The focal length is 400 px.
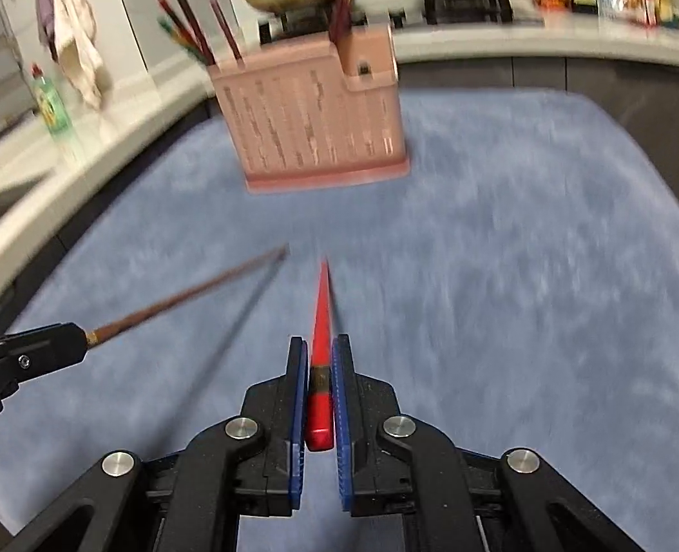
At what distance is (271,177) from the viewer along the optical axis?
1.396 feet

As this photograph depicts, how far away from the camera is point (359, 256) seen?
0.32 meters

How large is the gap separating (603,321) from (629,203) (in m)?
0.15

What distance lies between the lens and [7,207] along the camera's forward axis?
59.5cm

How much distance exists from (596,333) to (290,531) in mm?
219

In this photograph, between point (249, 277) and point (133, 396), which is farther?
point (249, 277)

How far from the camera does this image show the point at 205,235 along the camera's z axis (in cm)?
38.9

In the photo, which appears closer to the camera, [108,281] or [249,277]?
[249,277]

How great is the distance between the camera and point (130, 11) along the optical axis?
696mm

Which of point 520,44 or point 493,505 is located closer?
point 493,505

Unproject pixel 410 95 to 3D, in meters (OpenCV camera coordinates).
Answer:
(0.116, -0.285, 0.584)

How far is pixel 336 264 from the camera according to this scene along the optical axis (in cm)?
31.9

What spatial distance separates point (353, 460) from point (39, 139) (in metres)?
1.28

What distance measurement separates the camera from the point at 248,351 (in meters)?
0.27

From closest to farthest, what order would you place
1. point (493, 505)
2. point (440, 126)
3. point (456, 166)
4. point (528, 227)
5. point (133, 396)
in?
point (493, 505)
point (133, 396)
point (528, 227)
point (456, 166)
point (440, 126)

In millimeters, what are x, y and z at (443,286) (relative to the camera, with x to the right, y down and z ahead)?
(75, 8, 280)

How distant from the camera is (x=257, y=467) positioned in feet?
0.23

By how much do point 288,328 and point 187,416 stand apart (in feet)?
0.31

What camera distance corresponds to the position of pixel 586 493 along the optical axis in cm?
15.5

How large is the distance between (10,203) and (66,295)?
43.8cm

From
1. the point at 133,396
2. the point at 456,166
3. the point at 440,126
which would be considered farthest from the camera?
the point at 440,126

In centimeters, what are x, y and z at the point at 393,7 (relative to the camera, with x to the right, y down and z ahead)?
(18.2, -84.7, 105.4)

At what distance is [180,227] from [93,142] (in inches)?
16.06
